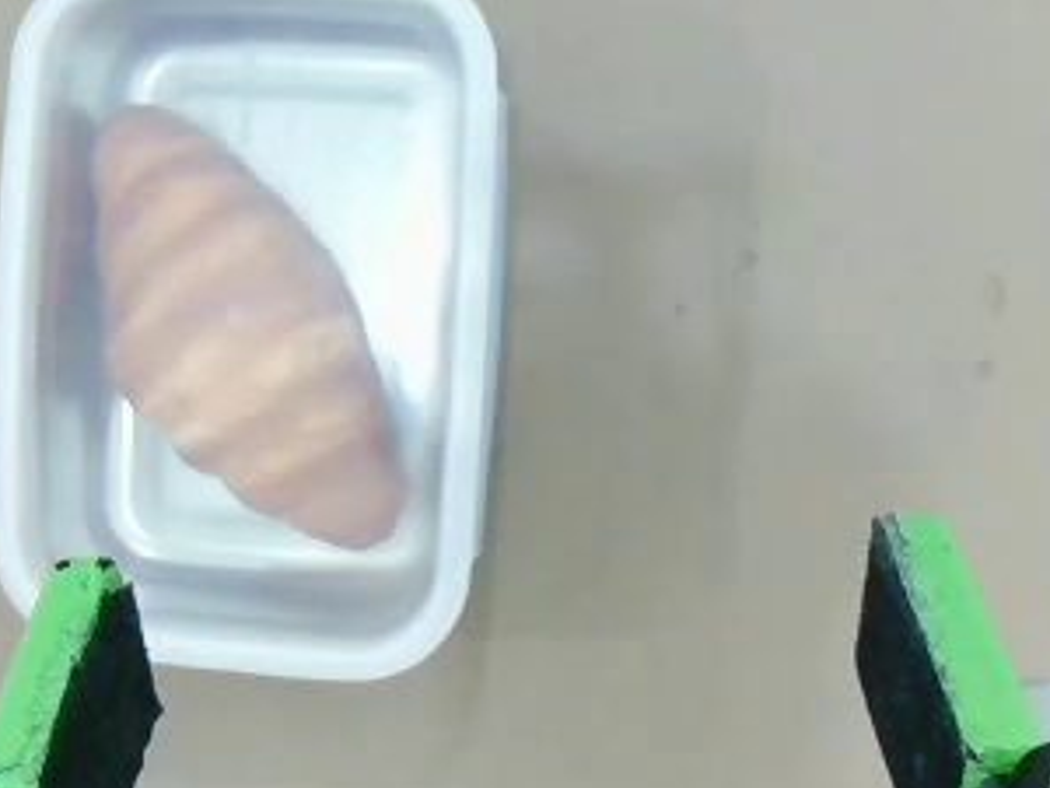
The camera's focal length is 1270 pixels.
Q1. Splitting the image down the middle, would the left piece hold less or more of the croissant roll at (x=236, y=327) than the right piece?
A1. more

Q2. Tapping the croissant roll on its right edge sends it which way, away from the centre or toward the centre of the image?
A2. away from the centre

